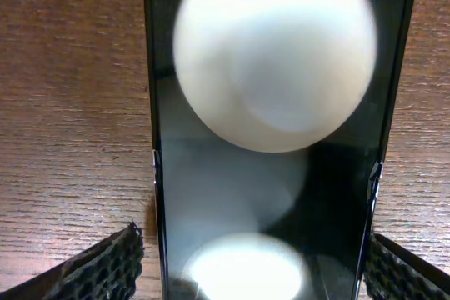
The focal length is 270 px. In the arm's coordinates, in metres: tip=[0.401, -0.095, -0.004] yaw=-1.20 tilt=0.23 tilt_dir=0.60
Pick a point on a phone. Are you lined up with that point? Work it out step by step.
Phone: pixel (265, 213)
Where the gripper would land: (254, 245)
Error right in the image ≈ 0.004 m
Error up in the image ≈ 0.012 m
Image right, in the arm's axes = (cos(yaw), sin(yaw)) = (cos(-1.20), sin(-1.20)) = (0.362, -0.932)
Image up, in the arm's axes = (-sin(yaw), cos(yaw)) = (0.932, 0.362)
Move = error right × image right + error up × image up = 0.004 × (0.362, -0.932) + 0.012 × (0.932, 0.362) = (0.013, 0.001) m
Target = tip + move = (0.401, -0.095) + (0.013, 0.001) = (0.414, -0.094) m
Length of the move = √(0.013² + 0.001²) = 0.013 m
Lined up (within 0.02 m)? 0.013 < 0.02, so yes
